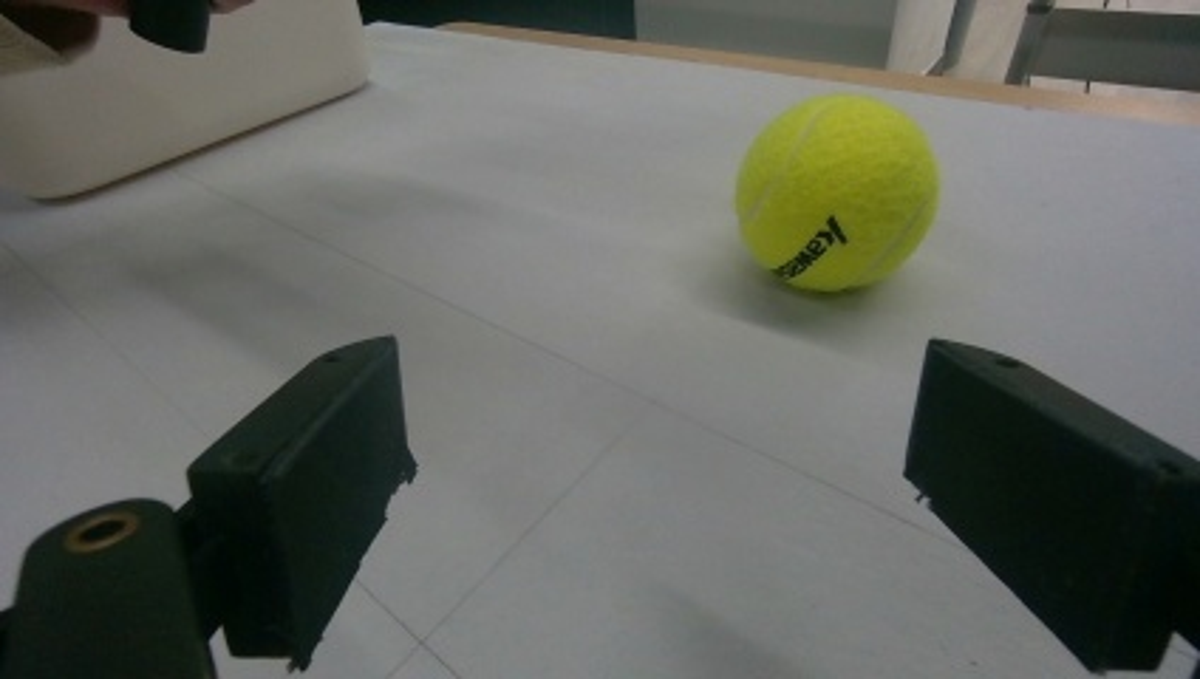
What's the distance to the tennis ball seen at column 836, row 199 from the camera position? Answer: The tennis ball seen at column 836, row 199 sits 0.188 m from the camera.
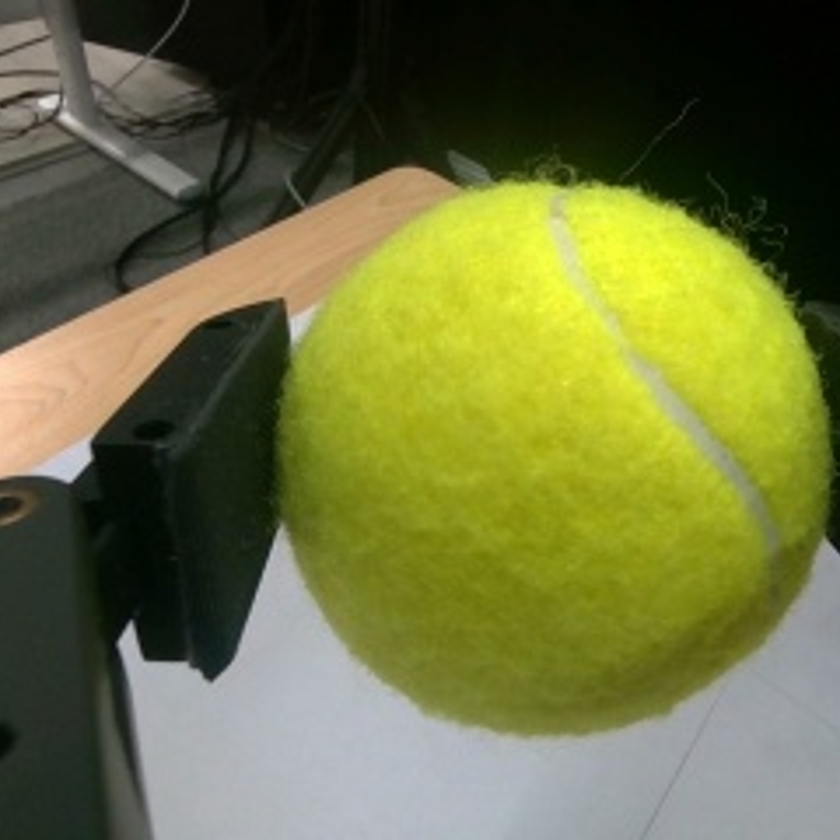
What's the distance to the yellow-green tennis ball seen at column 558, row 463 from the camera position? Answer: The yellow-green tennis ball seen at column 558, row 463 sits 0.077 m from the camera.
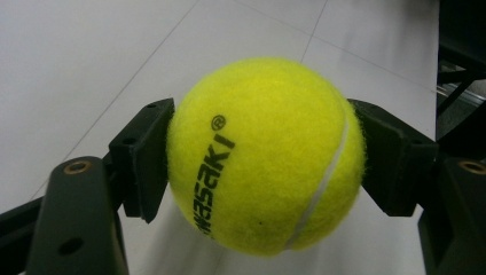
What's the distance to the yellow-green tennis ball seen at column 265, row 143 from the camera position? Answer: The yellow-green tennis ball seen at column 265, row 143 sits 0.069 m from the camera.
